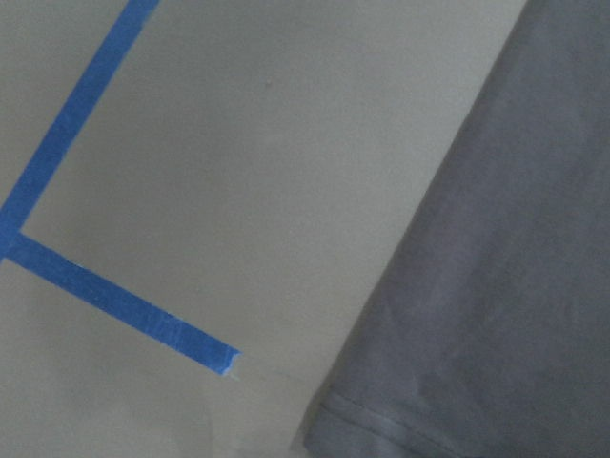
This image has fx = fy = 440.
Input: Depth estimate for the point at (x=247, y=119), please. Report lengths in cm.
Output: 16.5cm
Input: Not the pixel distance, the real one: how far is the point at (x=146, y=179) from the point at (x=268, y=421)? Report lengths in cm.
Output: 9.7cm
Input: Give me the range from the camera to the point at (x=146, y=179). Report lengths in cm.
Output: 16.2cm
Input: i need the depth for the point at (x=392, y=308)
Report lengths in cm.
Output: 16.0cm
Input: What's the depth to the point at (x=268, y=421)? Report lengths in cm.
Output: 15.6cm
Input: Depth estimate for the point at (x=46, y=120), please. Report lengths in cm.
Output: 16.3cm
